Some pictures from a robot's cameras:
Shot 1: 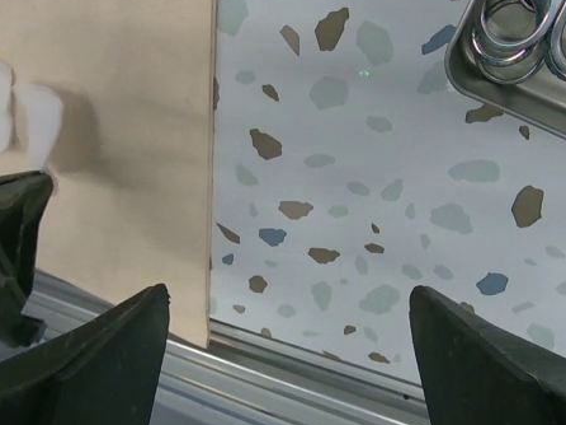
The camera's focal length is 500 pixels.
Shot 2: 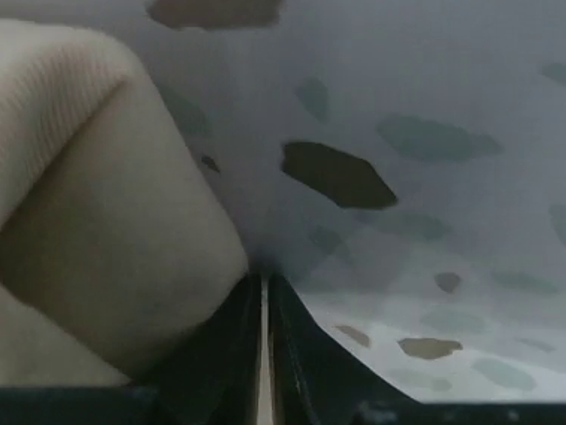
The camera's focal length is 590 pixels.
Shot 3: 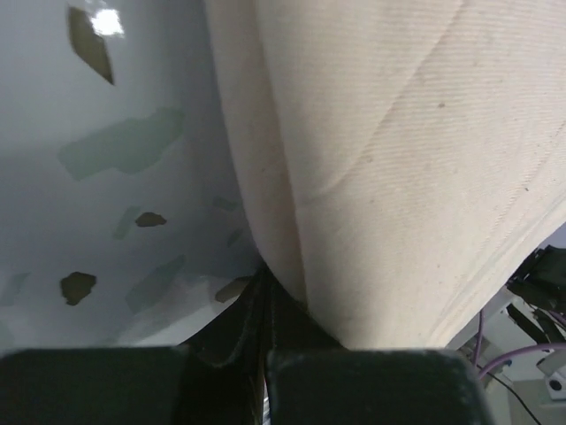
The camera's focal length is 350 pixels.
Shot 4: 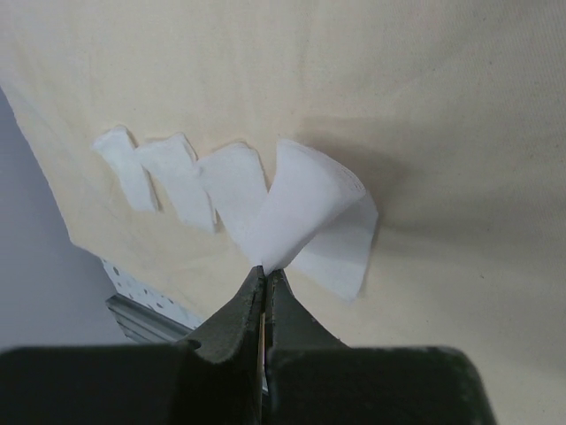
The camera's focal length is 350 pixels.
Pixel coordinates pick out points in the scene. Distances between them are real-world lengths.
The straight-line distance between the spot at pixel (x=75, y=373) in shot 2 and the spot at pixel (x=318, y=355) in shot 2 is 40 mm.
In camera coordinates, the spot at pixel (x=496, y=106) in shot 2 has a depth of 76 mm.
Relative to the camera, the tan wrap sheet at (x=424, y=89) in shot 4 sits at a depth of 119 mm.
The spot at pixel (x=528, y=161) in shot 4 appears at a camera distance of 111 mm.
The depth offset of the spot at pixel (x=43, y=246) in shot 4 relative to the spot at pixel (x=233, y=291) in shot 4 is 193 mm.
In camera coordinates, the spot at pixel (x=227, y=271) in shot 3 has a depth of 130 mm.
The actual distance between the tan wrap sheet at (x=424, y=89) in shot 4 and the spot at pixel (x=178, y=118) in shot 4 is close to 145 mm.
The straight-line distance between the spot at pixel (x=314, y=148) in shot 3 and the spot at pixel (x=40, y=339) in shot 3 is 88 mm.
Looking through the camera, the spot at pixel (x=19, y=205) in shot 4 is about 439 mm away.
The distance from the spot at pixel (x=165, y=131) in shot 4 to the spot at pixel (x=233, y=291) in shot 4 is 130 mm.
